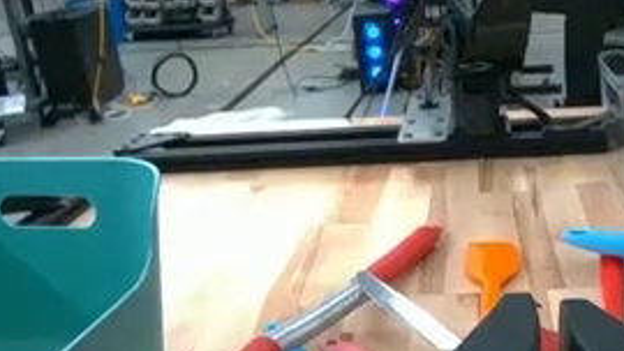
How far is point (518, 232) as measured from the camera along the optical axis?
58.7 centimetres

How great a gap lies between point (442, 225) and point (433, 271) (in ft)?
0.263

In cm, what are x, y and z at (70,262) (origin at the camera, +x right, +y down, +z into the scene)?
(-14.1, 5.3, 49.3)

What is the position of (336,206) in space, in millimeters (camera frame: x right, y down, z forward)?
(25, 28, 680)

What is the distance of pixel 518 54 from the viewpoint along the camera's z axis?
28.48 inches

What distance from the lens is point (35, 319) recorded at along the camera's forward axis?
1.695ft

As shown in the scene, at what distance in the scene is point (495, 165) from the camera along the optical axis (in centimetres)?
73.0

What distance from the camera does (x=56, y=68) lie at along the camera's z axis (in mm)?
3938

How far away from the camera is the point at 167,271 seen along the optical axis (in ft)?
1.992

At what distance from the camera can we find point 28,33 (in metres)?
3.866

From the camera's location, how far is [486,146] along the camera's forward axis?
0.750 m

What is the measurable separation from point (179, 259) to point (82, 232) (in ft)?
0.497

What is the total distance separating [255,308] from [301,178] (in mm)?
243

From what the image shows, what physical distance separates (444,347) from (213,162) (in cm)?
43.6

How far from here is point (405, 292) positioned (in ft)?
1.738

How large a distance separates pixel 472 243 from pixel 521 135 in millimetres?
224

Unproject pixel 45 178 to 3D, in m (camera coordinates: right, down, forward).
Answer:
(-0.153, 0.003, 0.486)
